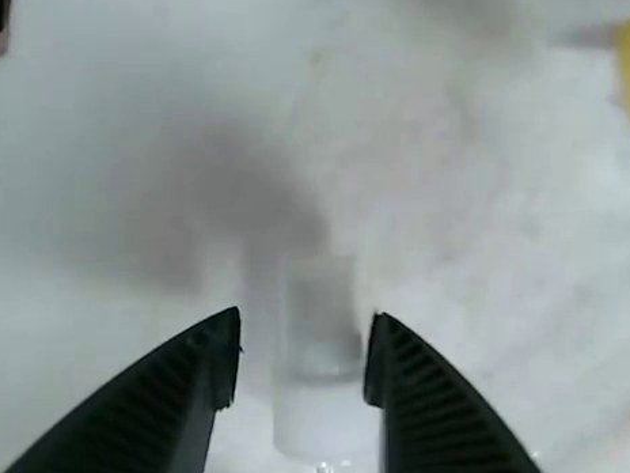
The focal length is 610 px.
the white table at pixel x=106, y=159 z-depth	135 mm
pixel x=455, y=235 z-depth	156 mm
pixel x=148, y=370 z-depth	102 mm
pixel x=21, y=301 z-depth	140 mm
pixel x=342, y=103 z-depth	142 mm
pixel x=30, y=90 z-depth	128 mm
